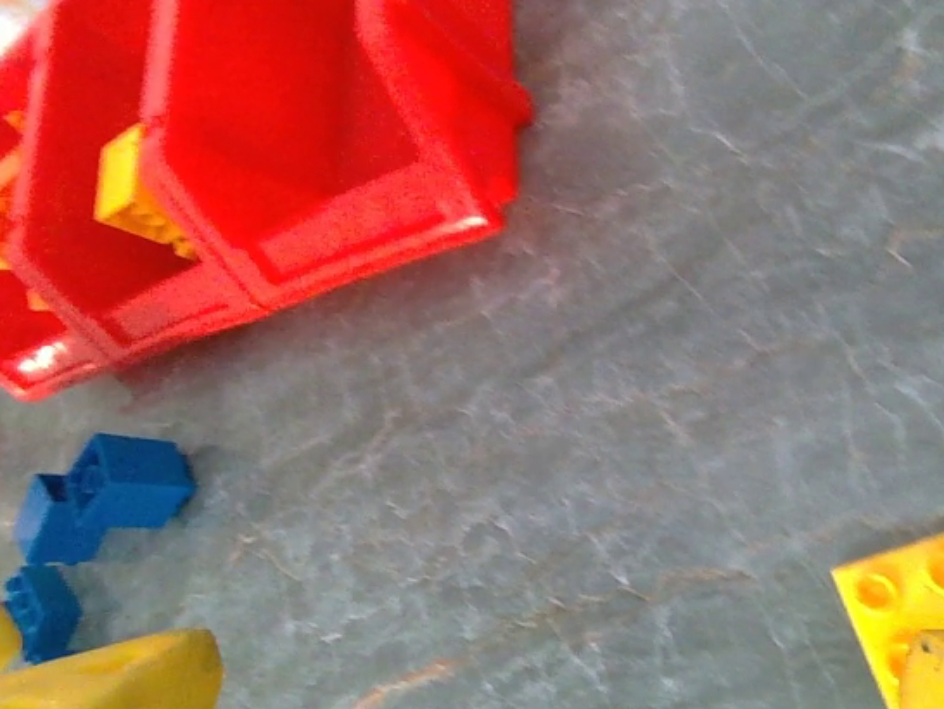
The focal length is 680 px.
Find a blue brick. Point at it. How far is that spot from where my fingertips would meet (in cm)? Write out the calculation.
Where the fingertips would meet: at (562, 663), depth ≈ 9.3 cm
Blue brick: at (128, 483), depth ≈ 30.8 cm
Forward = object depth − fingertip depth = 30.8 − 9.3 = 21.5 cm
Right of the fingertips ≈ -19.9 cm
Down from the fingertips ≈ -0.1 cm
Total distance = √(forward² + right² + down²) = √(21.5² + (-19.9)² + (-0.1)²) = 29.3 cm
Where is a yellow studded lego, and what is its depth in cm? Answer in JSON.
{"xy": [936, 583], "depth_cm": 14.7}
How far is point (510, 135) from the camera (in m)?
0.249
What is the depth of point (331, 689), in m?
0.263
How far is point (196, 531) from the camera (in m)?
0.331
